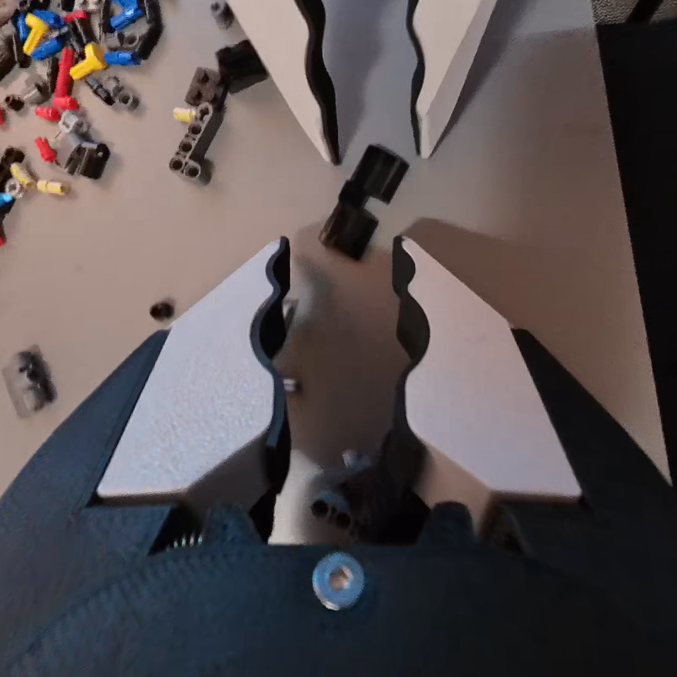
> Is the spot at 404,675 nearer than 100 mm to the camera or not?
Yes.
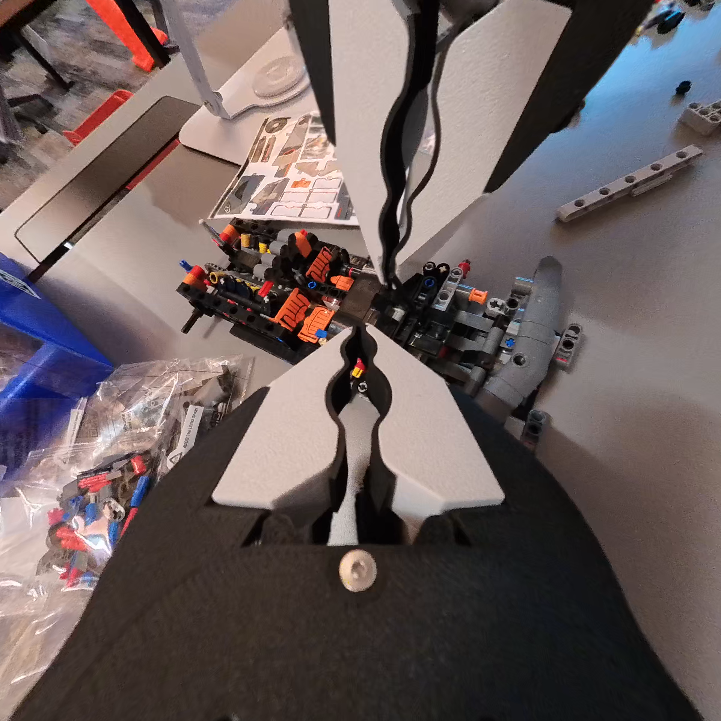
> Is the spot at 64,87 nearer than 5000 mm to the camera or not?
Yes.
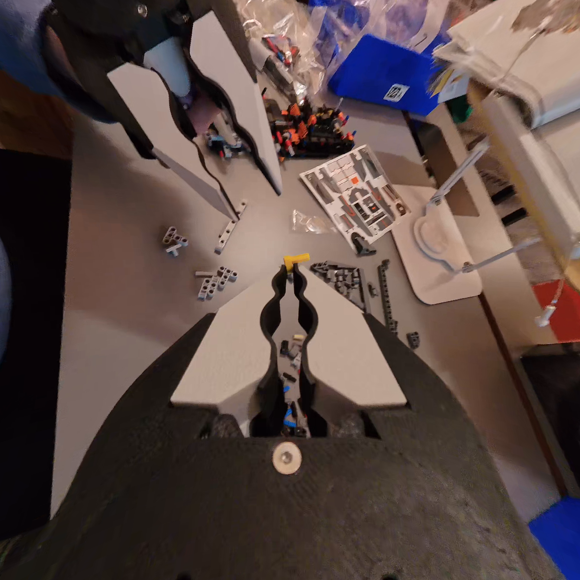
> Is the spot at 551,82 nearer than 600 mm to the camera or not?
Yes.
